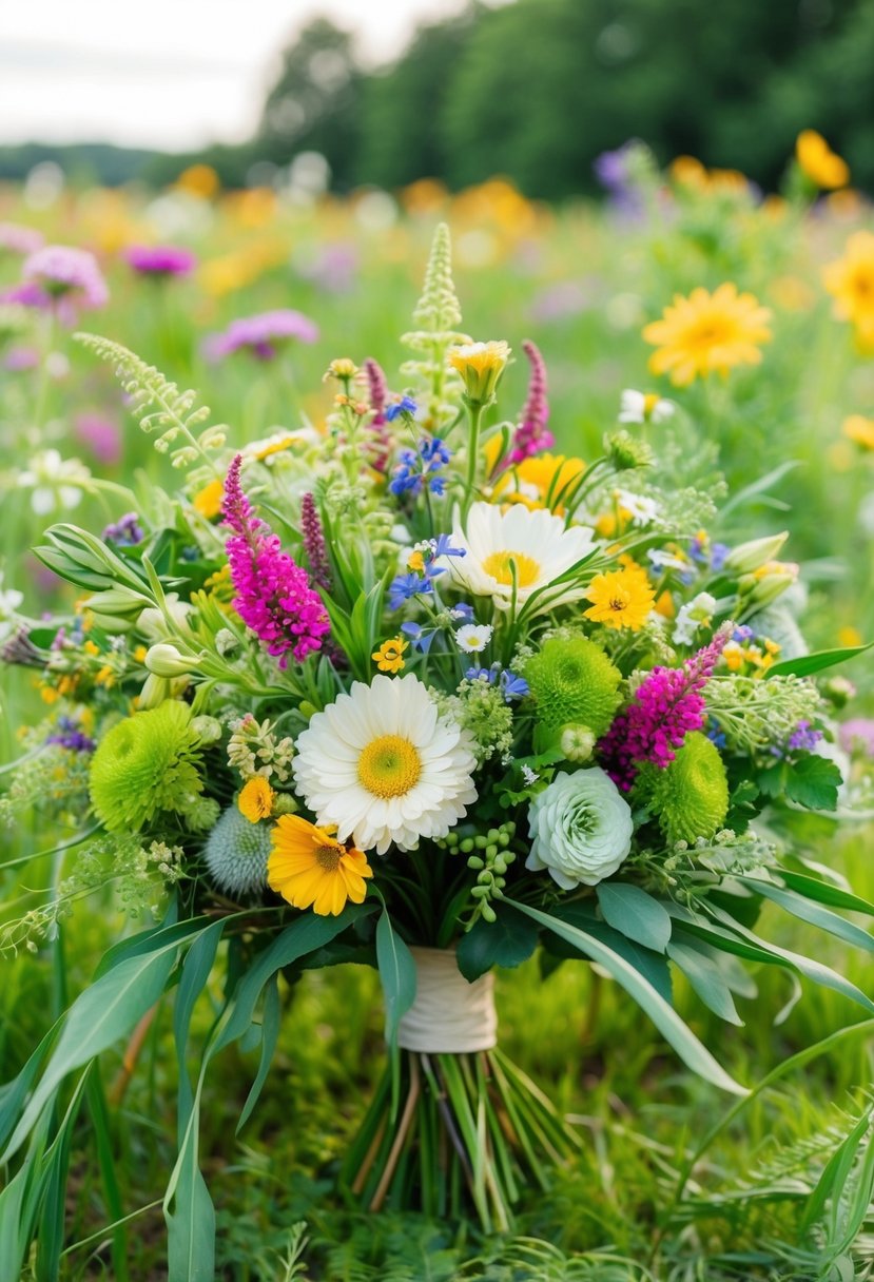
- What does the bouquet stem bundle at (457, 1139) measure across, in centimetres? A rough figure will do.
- Close to 11 cm.
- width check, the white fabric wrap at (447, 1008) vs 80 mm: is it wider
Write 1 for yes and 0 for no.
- 0
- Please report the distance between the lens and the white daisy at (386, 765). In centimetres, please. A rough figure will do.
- The white daisy at (386, 765) sits about 76 cm away.
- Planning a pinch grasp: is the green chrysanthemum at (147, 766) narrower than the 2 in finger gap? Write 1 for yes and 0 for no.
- 0
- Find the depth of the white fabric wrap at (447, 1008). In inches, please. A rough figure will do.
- The white fabric wrap at (447, 1008) sits about 34 in away.
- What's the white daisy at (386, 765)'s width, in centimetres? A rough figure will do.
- Something like 8 cm.
